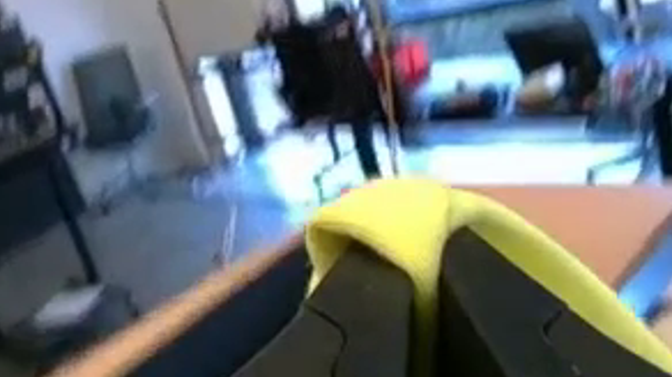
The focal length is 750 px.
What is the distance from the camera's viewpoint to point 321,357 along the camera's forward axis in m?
0.07

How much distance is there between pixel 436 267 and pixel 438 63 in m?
3.87

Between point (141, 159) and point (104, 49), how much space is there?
0.70 m

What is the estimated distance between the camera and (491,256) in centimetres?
8.7

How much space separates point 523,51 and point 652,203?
2194mm

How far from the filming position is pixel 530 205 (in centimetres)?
135.6

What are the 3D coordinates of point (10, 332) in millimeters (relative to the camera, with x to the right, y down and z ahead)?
(-1407, 615, 3303)

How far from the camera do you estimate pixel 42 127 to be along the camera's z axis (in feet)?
13.13

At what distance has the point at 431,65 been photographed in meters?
3.83

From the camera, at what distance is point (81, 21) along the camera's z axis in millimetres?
4332

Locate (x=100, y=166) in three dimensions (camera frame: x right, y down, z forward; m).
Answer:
(-1.384, -0.134, 4.397)

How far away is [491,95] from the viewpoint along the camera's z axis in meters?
3.34

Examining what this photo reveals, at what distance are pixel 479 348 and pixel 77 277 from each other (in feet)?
12.50

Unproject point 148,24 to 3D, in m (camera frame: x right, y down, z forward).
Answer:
(-1.165, -1.024, 4.566)

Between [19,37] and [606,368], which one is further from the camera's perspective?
[19,37]

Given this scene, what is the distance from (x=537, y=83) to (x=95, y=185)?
2618 mm

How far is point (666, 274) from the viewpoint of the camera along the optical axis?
1.17 metres

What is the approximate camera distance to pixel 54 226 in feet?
13.07

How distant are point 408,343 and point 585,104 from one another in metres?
3.16
